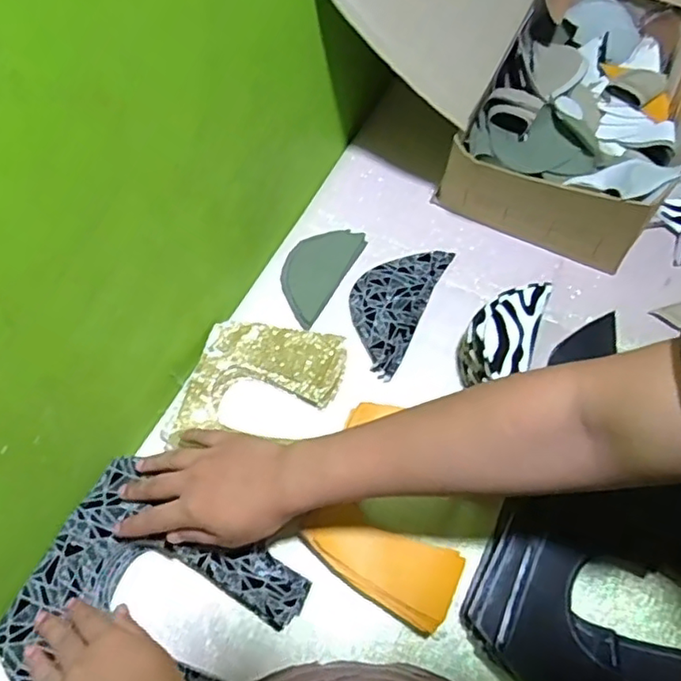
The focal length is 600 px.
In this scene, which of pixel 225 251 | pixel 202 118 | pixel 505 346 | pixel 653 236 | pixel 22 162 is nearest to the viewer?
pixel 22 162

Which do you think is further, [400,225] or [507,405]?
[400,225]

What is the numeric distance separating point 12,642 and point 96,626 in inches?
3.29

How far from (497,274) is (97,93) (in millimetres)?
409

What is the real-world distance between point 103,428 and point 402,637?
0.935 feet

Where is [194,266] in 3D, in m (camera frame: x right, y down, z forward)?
(-0.123, -0.064, 0.511)

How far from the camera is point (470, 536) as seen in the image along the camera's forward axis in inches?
19.87

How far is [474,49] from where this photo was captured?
2.069 ft

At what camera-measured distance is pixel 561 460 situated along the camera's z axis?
1.118 ft

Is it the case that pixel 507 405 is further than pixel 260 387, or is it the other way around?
pixel 260 387

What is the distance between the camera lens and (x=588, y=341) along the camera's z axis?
56.0cm

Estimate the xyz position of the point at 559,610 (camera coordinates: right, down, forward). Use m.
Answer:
(0.158, 0.191, 0.452)

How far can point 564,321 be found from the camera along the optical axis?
1.895 feet

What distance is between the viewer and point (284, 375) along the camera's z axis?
1.857ft

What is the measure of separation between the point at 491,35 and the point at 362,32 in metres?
0.218

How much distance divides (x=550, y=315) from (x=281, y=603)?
13.65 inches

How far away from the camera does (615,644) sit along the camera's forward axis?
44.9 cm

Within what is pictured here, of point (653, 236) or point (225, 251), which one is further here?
point (653, 236)

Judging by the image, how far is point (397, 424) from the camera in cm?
40.5

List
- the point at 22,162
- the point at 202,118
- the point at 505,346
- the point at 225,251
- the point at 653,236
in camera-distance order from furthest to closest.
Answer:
the point at 653,236 > the point at 225,251 > the point at 505,346 > the point at 202,118 > the point at 22,162

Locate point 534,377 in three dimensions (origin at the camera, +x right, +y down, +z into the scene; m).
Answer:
(0.113, 0.020, 0.352)

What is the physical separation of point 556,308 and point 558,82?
332 mm

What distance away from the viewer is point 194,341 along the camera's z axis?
0.557 metres
